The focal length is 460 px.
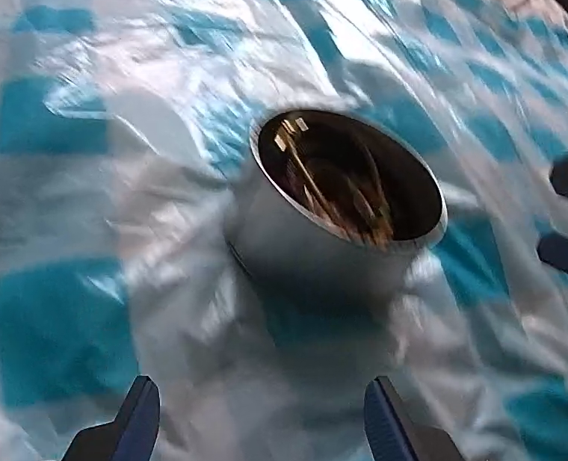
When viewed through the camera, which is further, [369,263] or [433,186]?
[433,186]

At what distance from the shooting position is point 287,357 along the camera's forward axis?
0.599 feet

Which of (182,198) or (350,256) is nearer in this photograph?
(350,256)

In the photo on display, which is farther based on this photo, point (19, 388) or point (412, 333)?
point (412, 333)

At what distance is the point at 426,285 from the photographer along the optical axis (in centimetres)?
23.7

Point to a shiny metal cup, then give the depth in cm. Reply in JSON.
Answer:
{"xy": [299, 263], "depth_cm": 18.9}

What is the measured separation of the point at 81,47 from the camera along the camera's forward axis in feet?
0.79

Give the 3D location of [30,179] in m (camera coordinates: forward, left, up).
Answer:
(0.179, 0.110, 0.024)

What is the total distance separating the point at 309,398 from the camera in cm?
17.4

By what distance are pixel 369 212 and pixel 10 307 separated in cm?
17.3

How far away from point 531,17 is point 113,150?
0.84 m

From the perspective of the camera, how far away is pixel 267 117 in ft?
0.70

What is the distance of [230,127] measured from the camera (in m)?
0.26

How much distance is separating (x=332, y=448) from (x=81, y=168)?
161 mm

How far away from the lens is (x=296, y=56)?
341 mm

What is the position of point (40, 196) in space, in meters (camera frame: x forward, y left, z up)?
(0.179, 0.104, 0.017)

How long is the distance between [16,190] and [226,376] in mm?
119

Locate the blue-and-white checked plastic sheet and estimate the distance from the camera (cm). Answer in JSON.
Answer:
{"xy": [51, 323], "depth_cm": 15.6}

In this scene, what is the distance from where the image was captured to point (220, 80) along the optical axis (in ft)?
0.93
